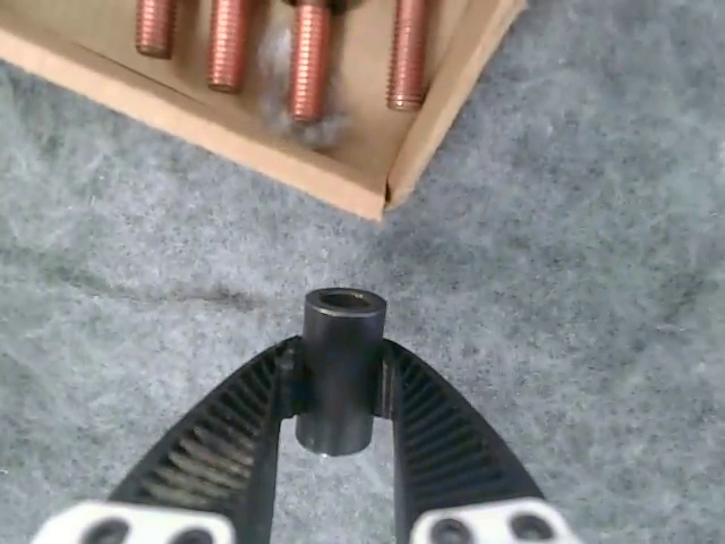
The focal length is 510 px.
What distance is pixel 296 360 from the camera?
0.396ft

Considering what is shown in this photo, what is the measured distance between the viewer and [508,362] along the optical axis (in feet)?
0.52

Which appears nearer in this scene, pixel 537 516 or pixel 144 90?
pixel 537 516

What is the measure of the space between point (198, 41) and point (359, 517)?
0.15 metres

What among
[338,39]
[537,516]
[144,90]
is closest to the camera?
[537,516]

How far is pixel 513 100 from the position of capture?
0.15 meters

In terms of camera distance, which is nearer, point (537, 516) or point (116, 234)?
point (537, 516)

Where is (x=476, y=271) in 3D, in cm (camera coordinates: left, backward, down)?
(-3.1, -15.3, 0.0)

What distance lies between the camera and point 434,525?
0.250 feet

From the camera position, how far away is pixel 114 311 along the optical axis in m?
0.16

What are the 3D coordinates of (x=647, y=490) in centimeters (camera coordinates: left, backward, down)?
(-8.6, -16.1, 6.8)

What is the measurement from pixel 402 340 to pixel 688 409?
9.0cm

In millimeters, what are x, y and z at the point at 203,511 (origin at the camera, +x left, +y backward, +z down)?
(25, -76, 36)

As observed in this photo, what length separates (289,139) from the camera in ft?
0.46

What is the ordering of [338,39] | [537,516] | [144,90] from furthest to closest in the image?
[338,39] → [144,90] → [537,516]

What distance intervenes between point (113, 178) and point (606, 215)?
146mm

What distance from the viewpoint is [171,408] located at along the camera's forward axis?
16.1cm

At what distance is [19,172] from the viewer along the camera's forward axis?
0.15m

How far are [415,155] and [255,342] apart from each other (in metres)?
0.08

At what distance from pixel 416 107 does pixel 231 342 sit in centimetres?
8.9

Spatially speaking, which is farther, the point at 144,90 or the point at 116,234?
the point at 116,234

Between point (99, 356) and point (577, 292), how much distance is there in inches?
5.81

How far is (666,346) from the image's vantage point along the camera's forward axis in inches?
6.09
